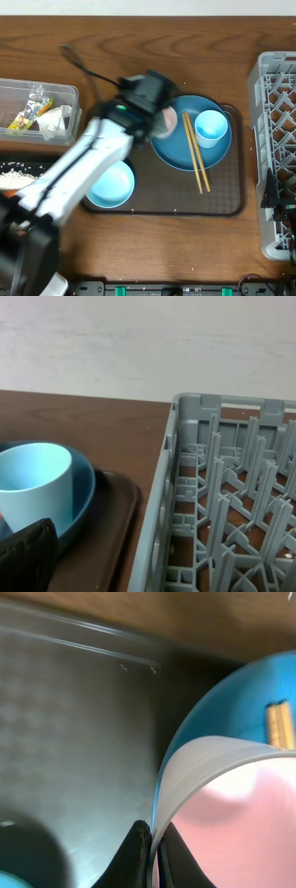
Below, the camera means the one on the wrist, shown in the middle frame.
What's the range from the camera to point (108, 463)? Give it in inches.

16.2 in

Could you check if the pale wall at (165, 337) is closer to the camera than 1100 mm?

yes

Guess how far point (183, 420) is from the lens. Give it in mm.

407 mm

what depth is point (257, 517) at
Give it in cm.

29.0 cm

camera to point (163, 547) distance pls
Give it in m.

0.225 m

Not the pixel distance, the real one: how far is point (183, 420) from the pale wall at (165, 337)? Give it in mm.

234 mm

